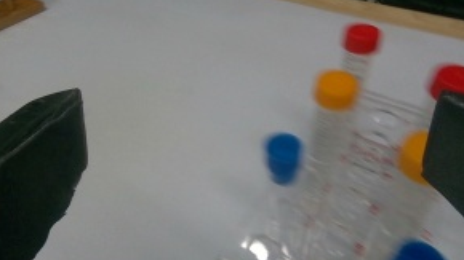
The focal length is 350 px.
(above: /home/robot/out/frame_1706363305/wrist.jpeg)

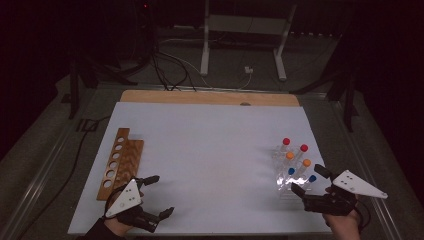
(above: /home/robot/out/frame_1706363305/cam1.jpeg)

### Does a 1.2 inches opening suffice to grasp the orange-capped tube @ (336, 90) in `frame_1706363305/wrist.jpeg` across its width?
yes

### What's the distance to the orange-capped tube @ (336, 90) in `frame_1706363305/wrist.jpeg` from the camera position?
6.6 inches

